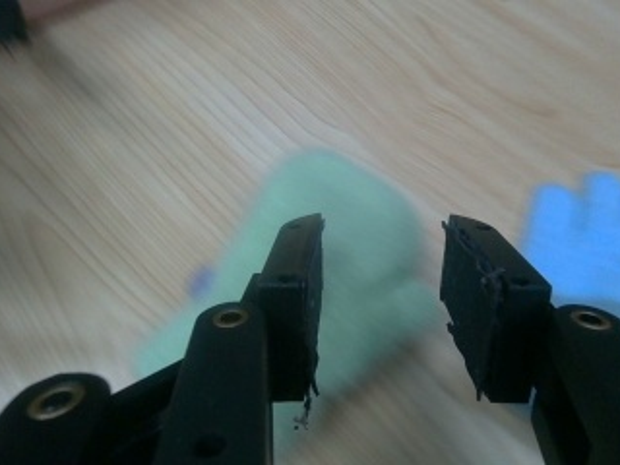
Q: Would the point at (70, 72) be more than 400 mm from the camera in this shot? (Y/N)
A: N
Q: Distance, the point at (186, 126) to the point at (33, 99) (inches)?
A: Around 3.0 in, point to point.
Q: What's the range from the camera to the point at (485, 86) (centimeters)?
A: Somewhere near 22.1 cm.
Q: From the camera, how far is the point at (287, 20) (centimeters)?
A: Close to 24.2 cm.
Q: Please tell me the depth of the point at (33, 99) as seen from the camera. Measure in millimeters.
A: Roughly 211 mm from the viewpoint.
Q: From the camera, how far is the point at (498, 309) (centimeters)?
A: 6.8 cm from the camera.
